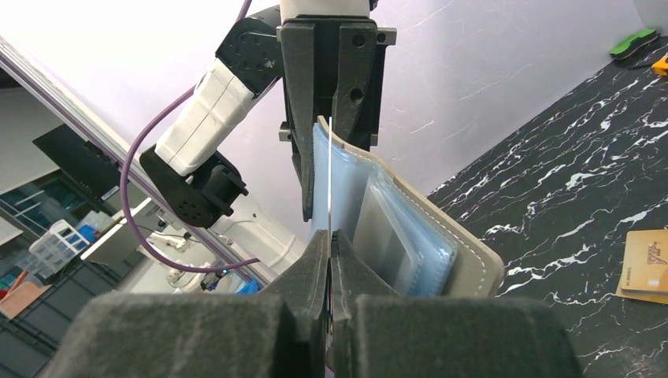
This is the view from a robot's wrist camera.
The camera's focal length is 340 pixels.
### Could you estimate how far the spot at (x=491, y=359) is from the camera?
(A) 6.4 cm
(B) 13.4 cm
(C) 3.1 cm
C

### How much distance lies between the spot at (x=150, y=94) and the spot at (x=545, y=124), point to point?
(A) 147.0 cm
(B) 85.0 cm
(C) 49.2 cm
B

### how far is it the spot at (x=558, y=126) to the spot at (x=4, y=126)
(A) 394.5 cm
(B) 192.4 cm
A

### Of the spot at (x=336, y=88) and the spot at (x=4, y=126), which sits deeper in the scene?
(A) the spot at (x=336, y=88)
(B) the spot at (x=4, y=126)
B

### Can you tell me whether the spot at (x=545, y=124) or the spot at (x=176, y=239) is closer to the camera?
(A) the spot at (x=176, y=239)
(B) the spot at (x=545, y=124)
B

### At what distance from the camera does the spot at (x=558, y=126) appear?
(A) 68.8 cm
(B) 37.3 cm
A

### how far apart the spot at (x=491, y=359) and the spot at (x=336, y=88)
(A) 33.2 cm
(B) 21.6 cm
B

